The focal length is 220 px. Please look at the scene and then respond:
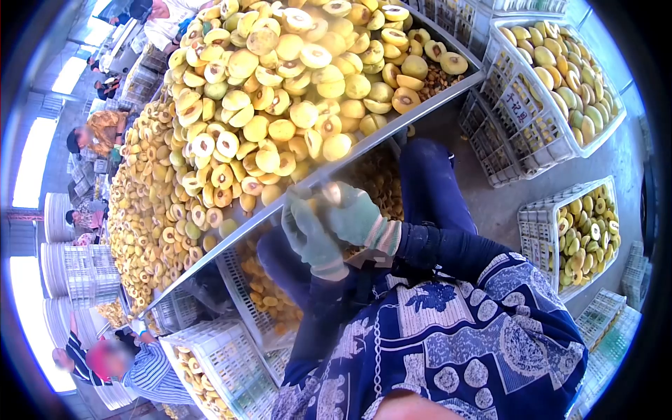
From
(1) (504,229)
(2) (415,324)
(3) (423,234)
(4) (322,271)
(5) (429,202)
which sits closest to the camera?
(2) (415,324)

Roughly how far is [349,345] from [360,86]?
0.465m

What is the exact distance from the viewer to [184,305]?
103.9 cm

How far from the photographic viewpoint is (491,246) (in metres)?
0.243

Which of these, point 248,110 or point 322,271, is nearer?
point 322,271

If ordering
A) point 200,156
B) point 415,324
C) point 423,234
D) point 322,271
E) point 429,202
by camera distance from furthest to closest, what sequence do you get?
1. point 200,156
2. point 429,202
3. point 322,271
4. point 423,234
5. point 415,324

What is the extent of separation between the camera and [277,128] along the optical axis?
1.401ft

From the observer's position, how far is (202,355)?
49.3 centimetres

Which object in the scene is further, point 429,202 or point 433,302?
point 429,202

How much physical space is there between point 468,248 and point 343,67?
1.355 feet

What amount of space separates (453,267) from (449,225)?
0.121 meters

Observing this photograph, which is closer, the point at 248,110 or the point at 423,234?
the point at 423,234

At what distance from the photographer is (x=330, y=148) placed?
421 millimetres

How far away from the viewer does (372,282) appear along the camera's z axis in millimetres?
446

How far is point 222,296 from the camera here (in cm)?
99.7

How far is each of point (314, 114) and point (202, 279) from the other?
991 millimetres

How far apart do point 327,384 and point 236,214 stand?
1.703 ft

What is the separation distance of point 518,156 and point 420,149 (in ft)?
1.268

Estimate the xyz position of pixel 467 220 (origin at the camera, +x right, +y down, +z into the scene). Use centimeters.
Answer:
(28.7, 2.7, 38.0)

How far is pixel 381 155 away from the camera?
2.333 ft

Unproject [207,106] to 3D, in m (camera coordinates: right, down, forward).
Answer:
(-0.279, -0.233, 0.395)

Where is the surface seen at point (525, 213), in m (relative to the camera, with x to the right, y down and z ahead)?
(0.782, 0.023, 0.587)

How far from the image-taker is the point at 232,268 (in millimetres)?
841
